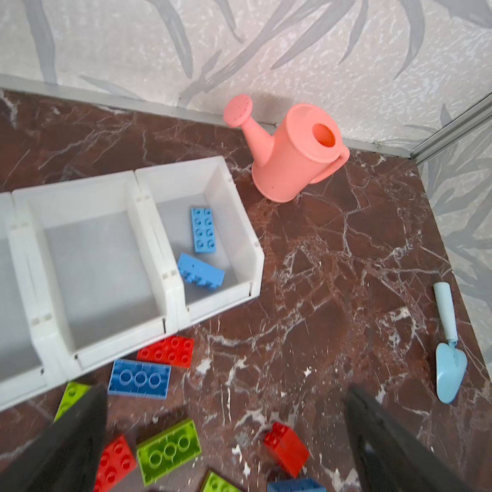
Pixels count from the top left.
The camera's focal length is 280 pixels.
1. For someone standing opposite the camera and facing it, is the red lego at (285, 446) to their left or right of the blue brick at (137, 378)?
left
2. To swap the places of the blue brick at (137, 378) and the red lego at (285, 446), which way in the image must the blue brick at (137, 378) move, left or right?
right
